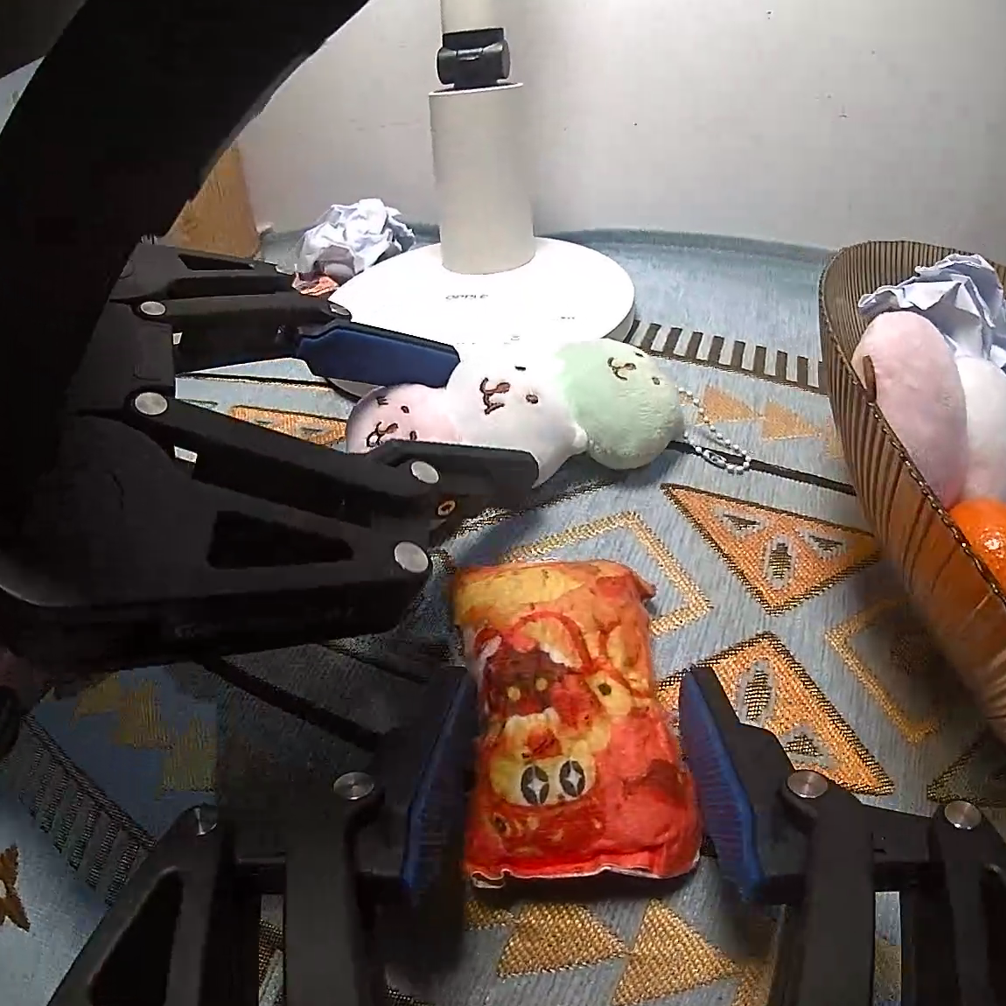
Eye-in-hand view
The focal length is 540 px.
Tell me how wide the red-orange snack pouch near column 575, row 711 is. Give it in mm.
Maybe 42 mm.
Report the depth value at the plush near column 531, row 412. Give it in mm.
Around 163 mm.
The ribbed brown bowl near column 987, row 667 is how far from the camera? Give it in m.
The camera is 0.079 m from the ribbed brown bowl near column 987, row 667.
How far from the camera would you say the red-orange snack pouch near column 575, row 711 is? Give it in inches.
Approximately 4.2 in.
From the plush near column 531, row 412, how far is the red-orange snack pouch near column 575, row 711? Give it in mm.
Around 95 mm.
